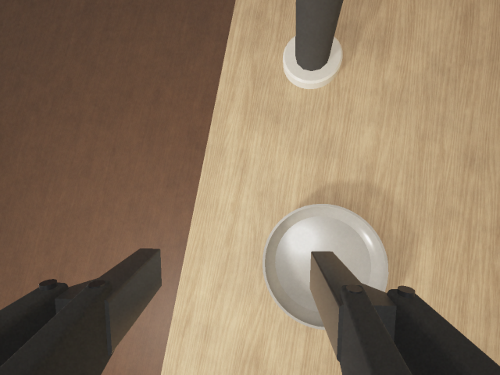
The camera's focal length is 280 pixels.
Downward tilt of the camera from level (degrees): 78 deg
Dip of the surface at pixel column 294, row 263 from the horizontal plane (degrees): 0 deg
